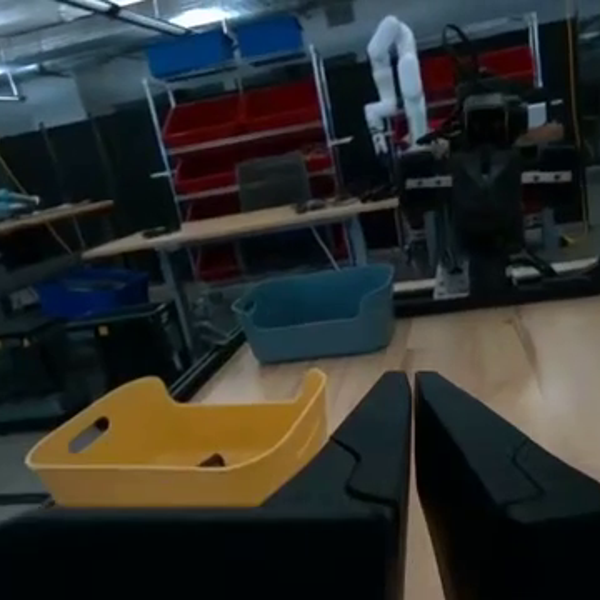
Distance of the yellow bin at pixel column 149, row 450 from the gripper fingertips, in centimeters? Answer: about 43.7cm
